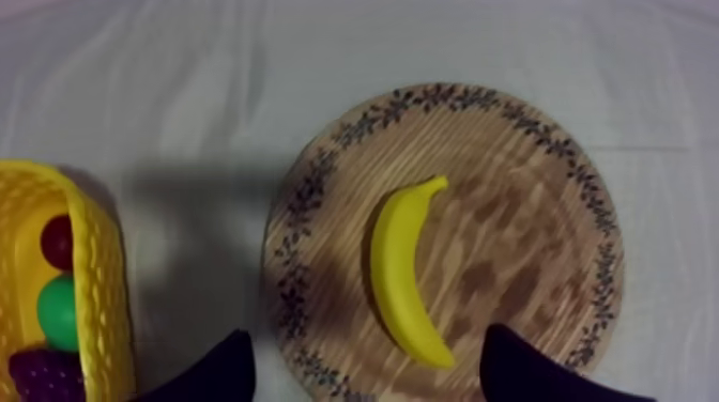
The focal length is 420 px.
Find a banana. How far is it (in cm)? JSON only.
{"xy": [401, 273], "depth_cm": 32.7}
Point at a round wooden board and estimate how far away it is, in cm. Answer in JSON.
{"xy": [515, 267], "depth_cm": 36.1}
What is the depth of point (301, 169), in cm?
35.7
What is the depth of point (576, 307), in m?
0.352
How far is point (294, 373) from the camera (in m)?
0.333
